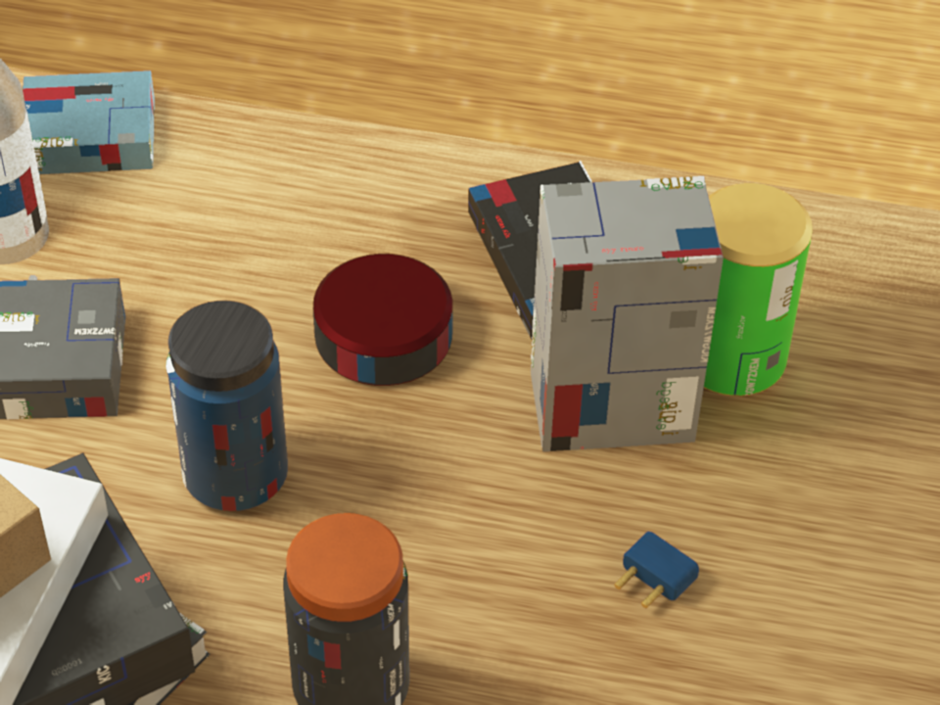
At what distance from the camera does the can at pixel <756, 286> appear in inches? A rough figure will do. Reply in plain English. Roughly 47 inches from the viewpoint.
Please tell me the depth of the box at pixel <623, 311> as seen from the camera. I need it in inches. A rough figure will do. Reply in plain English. The camera is 45 inches from the box at pixel <623, 311>.
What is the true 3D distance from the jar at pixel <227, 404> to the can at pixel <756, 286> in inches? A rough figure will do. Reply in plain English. Approximately 12 inches.
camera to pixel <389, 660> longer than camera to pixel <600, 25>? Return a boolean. False
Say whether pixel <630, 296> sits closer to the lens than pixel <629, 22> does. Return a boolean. True
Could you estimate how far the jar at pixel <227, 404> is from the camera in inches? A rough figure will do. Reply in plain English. 44 inches, roughly.
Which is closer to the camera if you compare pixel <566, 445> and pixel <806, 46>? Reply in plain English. It's pixel <566, 445>.
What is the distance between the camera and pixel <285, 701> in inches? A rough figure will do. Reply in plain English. Estimated at 44 inches.
